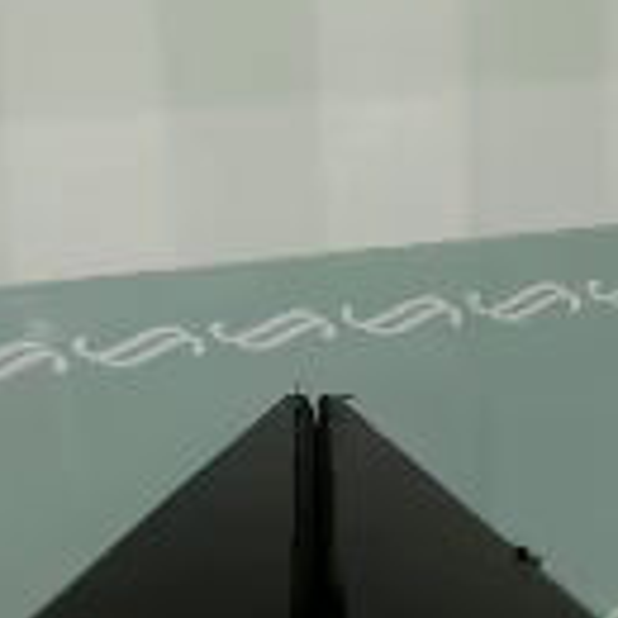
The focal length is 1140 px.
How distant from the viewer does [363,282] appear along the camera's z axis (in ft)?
0.991

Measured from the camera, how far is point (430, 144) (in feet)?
0.978

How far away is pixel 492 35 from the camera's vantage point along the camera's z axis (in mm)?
295

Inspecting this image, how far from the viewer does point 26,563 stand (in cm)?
29.8

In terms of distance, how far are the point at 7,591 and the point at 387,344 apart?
0.385 ft

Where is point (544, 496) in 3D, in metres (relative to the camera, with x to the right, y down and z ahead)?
(0.067, 0.053, 0.325)

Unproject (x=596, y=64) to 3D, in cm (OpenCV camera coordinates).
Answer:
(7.7, -6.6, 30.3)

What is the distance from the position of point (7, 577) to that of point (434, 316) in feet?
0.427

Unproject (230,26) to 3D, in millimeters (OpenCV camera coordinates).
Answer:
(-19, -70, 282)

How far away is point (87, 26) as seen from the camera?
0.275 meters

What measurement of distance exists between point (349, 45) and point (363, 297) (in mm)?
66

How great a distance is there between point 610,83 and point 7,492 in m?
0.191

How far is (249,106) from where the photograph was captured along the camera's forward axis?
28.7 cm

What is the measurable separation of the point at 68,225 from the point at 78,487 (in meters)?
0.068

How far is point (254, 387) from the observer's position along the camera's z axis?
301mm

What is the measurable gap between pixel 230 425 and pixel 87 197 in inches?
2.75

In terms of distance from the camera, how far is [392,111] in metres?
0.294

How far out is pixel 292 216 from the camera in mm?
295
